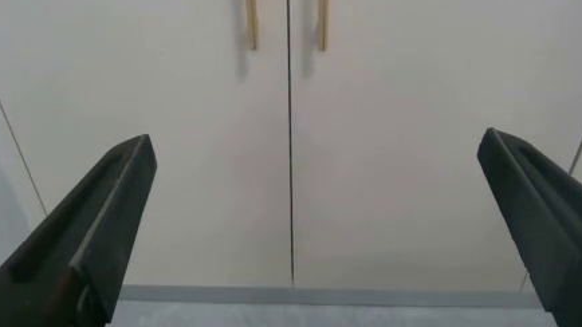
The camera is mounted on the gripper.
> Which is closer to where the photo was taken from, point (x=566, y=51) or point (x=220, y=224)? Answer in a sentence.
In the comparison between point (x=566, y=51) and point (x=220, y=224), the closer to the camera is point (x=566, y=51).
> Let me know the depth of point (x=201, y=291). Answer in a sentence.
The range from the camera to point (x=201, y=291) is 83.5 cm.
> Of point (x=534, y=44) and point (x=479, y=248), which is a longer way from the camera? Answer in a sentence.
Between point (x=534, y=44) and point (x=479, y=248), the greater distance from the camera belongs to point (x=479, y=248).
> Work out how far point (x=220, y=224) is from point (x=479, y=248). Answer in a sentence.
As the crow flies, point (x=220, y=224) to point (x=479, y=248) is 41.4 cm.
> Work out how far point (x=516, y=63) is from the camera's viewpoint. Answer in a sentence.
The estimated depth of point (x=516, y=63) from the camera is 52.7 cm.
> What is the Euclidean distance between point (x=534, y=44) and point (x=516, y=63)? Answer in a sentence.
The vector from point (x=534, y=44) to point (x=516, y=63) has a length of 2.7 cm.
